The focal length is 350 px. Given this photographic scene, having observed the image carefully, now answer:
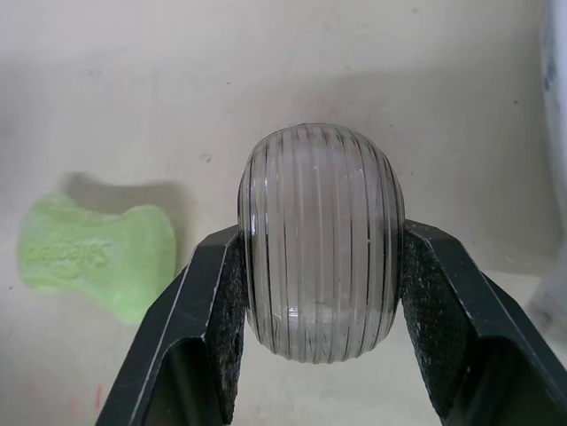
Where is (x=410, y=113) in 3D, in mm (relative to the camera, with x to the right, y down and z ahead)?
(47, -37, 127)

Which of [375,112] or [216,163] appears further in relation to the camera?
[216,163]

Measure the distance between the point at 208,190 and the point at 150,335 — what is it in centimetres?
10.4

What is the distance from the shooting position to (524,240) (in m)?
0.106

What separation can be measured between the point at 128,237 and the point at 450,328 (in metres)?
0.128

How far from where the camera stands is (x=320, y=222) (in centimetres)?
8.2

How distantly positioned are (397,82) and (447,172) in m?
0.040

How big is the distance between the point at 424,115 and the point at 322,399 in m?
0.108

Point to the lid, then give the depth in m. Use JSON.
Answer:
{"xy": [321, 239], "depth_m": 0.082}

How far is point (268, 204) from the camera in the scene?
0.085 meters

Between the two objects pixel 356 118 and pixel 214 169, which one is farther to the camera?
pixel 214 169

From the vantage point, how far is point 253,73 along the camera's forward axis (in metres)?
0.157

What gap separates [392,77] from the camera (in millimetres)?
131

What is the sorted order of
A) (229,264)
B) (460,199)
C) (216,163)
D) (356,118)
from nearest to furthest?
(229,264) < (460,199) < (356,118) < (216,163)

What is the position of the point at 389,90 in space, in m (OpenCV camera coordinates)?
(0.040, -0.046, 0.131)

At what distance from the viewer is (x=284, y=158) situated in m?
0.087

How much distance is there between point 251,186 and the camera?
89 millimetres

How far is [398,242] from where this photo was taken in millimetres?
87
